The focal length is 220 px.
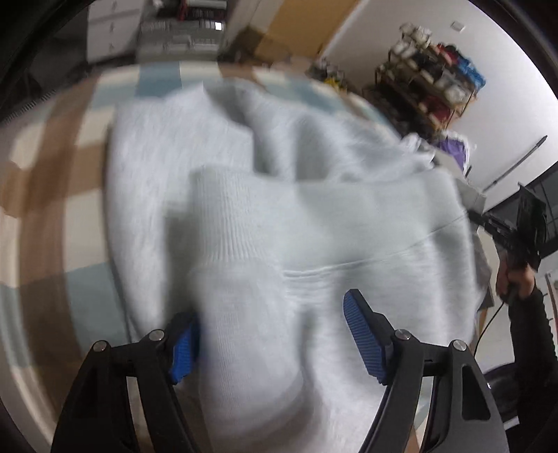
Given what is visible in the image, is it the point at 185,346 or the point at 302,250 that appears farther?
the point at 302,250

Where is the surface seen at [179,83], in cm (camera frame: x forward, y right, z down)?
(22.2, -13.9, -21.9)

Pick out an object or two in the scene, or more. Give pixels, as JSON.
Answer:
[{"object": "sweater", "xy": [314, 216]}, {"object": "shoe rack", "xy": [429, 80]}]

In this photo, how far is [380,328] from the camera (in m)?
0.08

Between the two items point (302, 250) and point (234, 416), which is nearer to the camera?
point (234, 416)

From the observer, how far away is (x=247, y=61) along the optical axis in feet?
2.90

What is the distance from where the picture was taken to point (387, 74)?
1026 mm

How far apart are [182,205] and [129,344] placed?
87 mm

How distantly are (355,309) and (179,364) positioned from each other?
8.3cm

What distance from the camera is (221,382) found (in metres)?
0.08

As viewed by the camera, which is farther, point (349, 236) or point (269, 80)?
point (269, 80)

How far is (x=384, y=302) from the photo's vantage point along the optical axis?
5.87 inches

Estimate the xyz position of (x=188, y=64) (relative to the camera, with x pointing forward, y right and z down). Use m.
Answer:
(0.248, -0.148, -0.287)

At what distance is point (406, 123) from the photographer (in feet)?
3.65

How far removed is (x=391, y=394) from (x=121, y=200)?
0.17 meters

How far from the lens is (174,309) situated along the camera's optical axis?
4.09 inches

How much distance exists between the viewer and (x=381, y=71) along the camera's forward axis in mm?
1057

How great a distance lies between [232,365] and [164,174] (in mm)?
123
